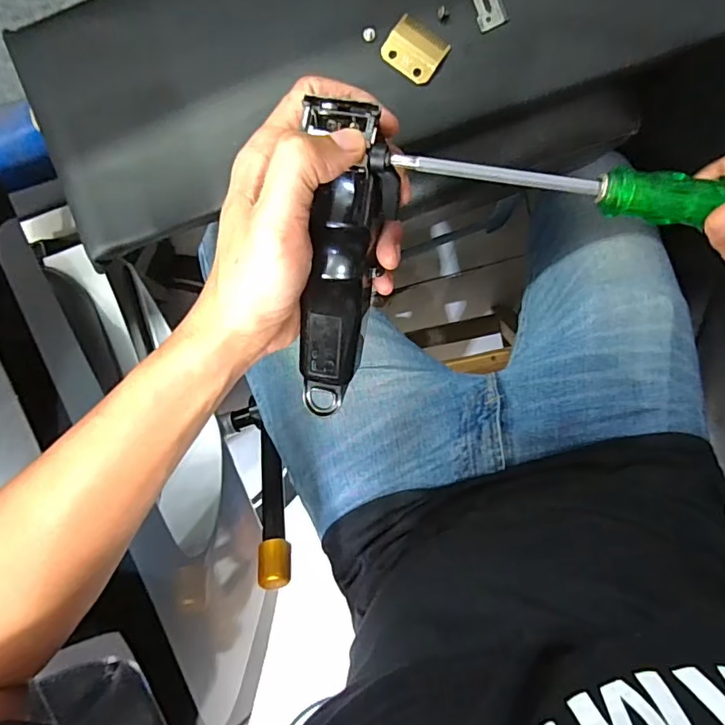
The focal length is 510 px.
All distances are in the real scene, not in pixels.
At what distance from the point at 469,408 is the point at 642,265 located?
24.0 cm

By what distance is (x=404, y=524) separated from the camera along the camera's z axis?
1.554 ft

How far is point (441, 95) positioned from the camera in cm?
40.5

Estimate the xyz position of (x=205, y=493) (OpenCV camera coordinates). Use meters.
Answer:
(-0.162, 0.135, 0.545)

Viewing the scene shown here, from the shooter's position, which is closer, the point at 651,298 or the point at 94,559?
the point at 94,559

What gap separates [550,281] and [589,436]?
189 mm

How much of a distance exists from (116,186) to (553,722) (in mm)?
496

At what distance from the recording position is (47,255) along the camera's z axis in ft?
1.970

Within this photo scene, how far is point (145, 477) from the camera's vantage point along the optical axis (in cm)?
28.5

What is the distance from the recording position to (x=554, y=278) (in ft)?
1.849

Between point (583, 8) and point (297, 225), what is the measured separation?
1.082 ft

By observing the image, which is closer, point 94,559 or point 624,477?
point 94,559

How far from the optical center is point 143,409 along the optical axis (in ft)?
0.860

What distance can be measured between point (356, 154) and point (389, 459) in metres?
0.340

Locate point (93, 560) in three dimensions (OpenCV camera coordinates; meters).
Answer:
(-0.147, 0.108, 0.293)

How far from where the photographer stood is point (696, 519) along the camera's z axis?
0.450m

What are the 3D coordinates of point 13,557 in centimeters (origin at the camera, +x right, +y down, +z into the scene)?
(-17.6, 9.8, 27.1)

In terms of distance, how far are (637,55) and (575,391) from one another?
0.938 feet

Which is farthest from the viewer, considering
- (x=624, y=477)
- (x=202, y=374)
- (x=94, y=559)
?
(x=624, y=477)

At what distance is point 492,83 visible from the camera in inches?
15.66

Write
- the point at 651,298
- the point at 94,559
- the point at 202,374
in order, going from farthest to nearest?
the point at 651,298, the point at 94,559, the point at 202,374

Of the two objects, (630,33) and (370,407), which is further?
(370,407)

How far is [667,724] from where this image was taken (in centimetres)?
21.5
